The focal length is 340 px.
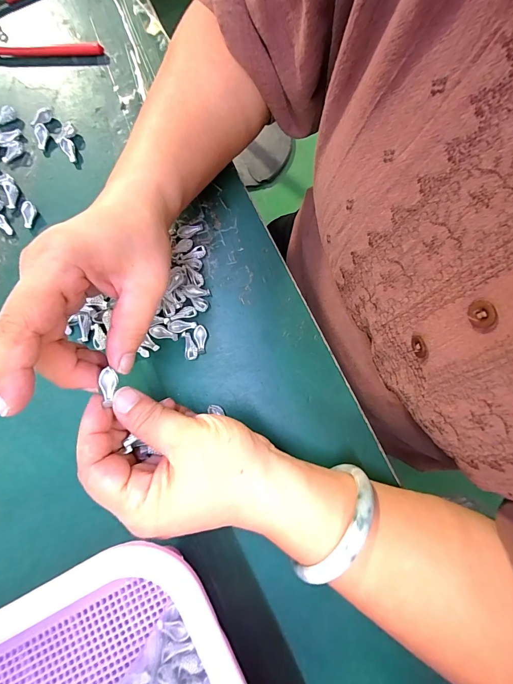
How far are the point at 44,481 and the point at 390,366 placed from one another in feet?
0.849

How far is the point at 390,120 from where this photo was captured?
0.162 metres

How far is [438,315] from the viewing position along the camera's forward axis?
0.567 ft

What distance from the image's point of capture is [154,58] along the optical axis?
291 millimetres

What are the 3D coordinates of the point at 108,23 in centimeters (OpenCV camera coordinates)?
(-14.0, -30.4, 29.5)

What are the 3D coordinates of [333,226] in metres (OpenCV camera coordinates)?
(0.052, -0.080, 0.218)

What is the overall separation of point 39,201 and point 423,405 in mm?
332

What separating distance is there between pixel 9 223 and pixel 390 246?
29.7 centimetres

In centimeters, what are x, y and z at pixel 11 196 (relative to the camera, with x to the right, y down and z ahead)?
(-20.2, -12.3, 27.2)

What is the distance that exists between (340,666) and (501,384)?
219 mm

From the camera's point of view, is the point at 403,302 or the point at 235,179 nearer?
the point at 403,302

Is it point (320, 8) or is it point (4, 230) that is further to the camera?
point (4, 230)

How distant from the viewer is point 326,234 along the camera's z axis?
231 millimetres

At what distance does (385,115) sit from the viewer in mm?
163

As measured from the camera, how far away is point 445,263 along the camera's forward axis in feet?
0.546

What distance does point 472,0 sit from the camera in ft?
0.400

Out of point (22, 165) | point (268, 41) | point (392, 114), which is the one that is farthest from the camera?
point (22, 165)

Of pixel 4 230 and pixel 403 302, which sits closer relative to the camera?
pixel 403 302

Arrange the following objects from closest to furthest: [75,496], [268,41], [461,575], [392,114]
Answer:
[392,114]
[461,575]
[268,41]
[75,496]

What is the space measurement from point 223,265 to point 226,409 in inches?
4.50

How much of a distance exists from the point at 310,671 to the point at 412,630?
0.096 metres

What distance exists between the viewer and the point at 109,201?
0.184 meters

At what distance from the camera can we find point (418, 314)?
18.4cm
